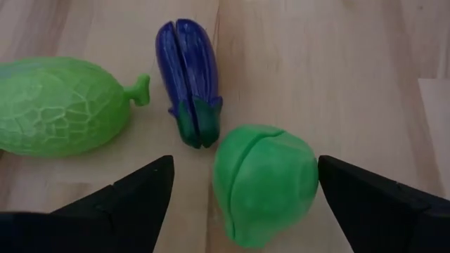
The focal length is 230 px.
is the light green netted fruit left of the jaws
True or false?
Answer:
True
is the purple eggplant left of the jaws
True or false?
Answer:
True
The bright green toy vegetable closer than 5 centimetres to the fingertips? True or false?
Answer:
True
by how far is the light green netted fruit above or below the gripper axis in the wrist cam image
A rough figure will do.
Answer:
Up: 3 centimetres
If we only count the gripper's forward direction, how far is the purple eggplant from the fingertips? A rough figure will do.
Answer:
About 3 centimetres
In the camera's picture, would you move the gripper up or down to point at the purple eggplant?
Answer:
Up
